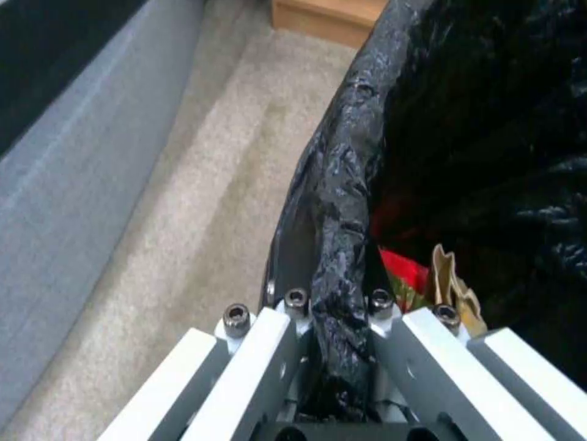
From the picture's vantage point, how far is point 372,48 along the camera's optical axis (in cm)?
13.3

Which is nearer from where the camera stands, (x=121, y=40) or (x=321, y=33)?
(x=121, y=40)

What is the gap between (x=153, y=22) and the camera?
51.3 cm

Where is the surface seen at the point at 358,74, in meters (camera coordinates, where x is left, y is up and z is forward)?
(-0.027, 0.047, 0.127)

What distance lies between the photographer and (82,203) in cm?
42.1

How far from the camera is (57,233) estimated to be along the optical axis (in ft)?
1.285

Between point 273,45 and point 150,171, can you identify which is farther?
point 273,45

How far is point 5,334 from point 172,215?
0.245 m

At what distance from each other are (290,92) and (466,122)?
0.522 metres

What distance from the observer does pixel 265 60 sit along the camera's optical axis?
0.719 m

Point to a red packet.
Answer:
(407, 276)

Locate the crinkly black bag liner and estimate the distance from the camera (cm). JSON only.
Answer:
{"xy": [342, 203], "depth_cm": 10.5}

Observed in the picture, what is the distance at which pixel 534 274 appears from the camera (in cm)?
21.0

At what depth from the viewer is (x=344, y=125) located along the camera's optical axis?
11.8 centimetres

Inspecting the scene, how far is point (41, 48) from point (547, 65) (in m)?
0.477

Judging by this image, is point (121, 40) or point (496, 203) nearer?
point (496, 203)

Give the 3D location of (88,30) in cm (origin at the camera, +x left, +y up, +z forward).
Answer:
(27.8, 19.3, 39.6)

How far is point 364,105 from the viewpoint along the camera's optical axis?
0.121 m

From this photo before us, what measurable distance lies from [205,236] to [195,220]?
0.034m
